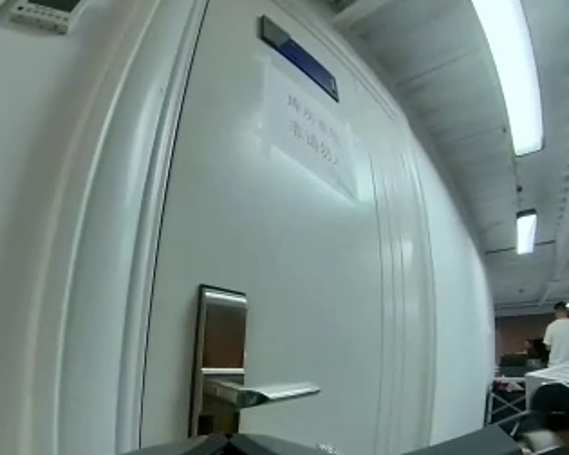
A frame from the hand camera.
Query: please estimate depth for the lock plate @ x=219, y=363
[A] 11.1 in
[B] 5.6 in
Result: [A]
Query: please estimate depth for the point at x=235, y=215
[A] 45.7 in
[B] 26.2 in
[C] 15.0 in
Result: [C]
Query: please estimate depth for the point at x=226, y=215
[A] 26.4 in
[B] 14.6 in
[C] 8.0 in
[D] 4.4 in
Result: [B]
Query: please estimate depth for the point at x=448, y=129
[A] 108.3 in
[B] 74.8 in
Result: [B]
